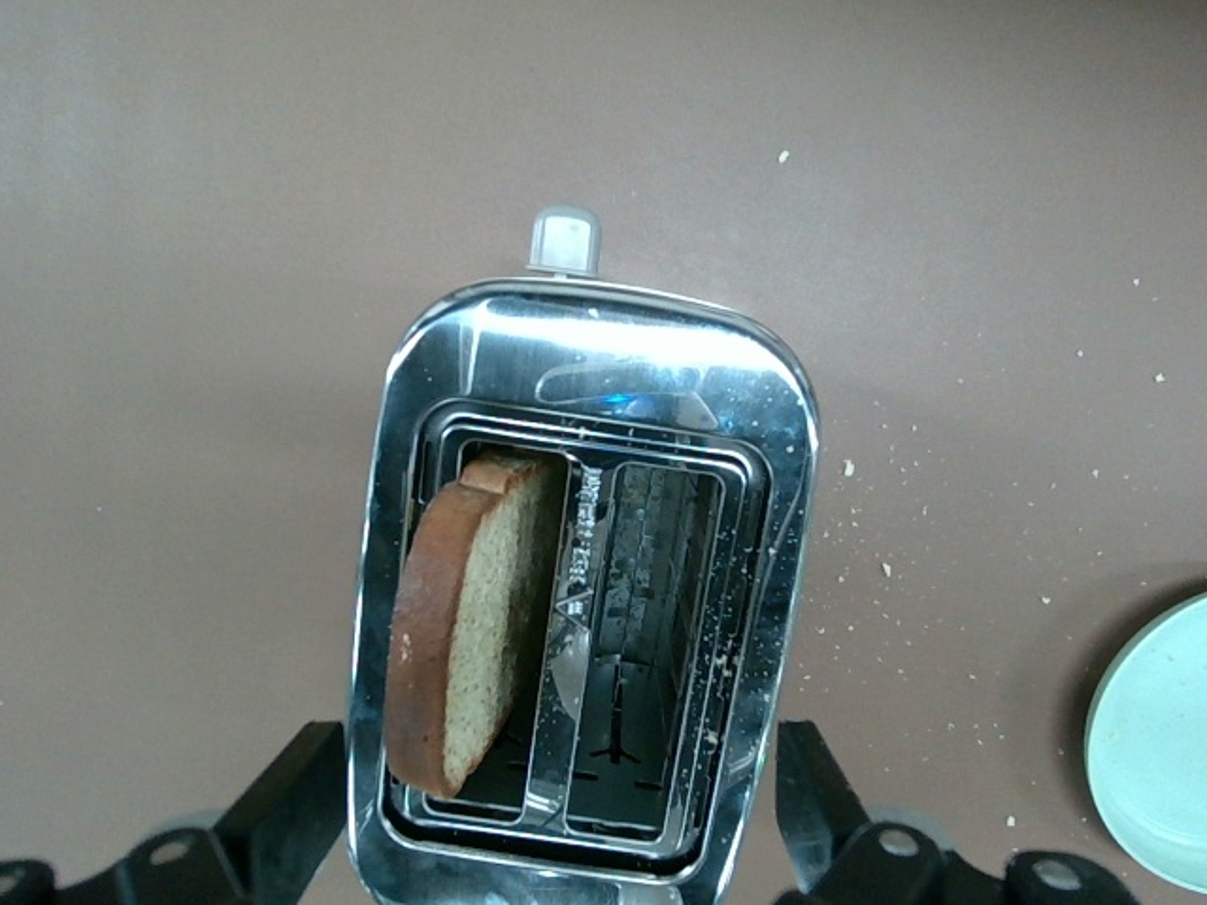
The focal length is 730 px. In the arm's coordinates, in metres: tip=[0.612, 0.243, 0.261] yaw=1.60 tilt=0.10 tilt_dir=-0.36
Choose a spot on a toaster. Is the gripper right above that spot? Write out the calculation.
Toaster: pixel (610, 792)
Where the gripper would land: (589, 597)
Error right in the image ≈ 0.004 m
Error up in the image ≈ -0.089 m
Image right, in the arm's axes = (cos(yaw), sin(yaw)) = (cos(1.60), sin(1.60)) = (-0.029, 1.000)
Image up, in the arm's axes = (-sin(yaw), cos(yaw)) = (-1.000, -0.029)
Move = error right × image right + error up × image up = 0.004 × (-0.029, 1.000) + (-0.089) × (-1.000, -0.029) = (0.089, 0.007) m
New position = tip + move = (0.612, 0.243) + (0.089, 0.007) = (0.701, 0.250) m
Distance to move = √(0.089² + 0.007²) = 0.089 m
Lined up (within 0.02 m)? 0.089 ≥ 0.02, so no
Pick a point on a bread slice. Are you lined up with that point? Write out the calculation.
Bread slice: pixel (476, 585)
Where the gripper would land: (589, 597)
Error right in the image ≈ -0.032 m
Error up in the image ≈ 0.014 m
Image right, in the arm's axes = (cos(yaw), sin(yaw)) = (cos(1.60), sin(1.60)) = (-0.029, 1.000)
Image up, in the arm's axes = (-sin(yaw), cos(yaw)) = (-1.000, -0.029)
Move = error right × image right + error up × image up = -0.032 × (-0.029, 1.000) + 0.014 × (-1.000, -0.029) = (-0.013, -0.032) m
New position = tip + move = (0.612, 0.243) + (-0.013, -0.032) = (0.599, 0.211) m
Distance to move = √((-0.013)² + (-0.032)²) = 0.035 m
Lined up (within 0.02 m)? 0.035 ≥ 0.02, so no
